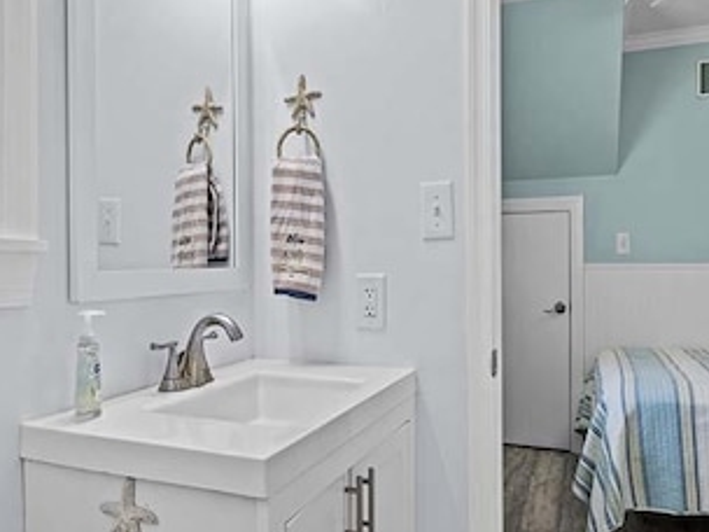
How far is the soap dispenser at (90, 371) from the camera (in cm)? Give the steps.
Edges: (89, 309), (88, 419)
Actual size ≈ 19.1 cm
Apparent size = √((89 − 88)² + (419 − 309)²) = 110 px
Focal length ≈ 690 px
Depth = focal length × actual size ÷ apparent size = 690 × 19.1 ÷ 110 = 119.8 cm
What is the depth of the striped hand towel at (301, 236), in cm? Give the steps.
Edges: (298, 155), (297, 298)
Actual size ≈ 34.9 cm
Apparent size = √((298 − 297)² + (298 − 155)²) = 143 px
Depth = focal length × actual size ÷ apparent size = 690 × 34.9 ÷ 143 = 168.4 cm
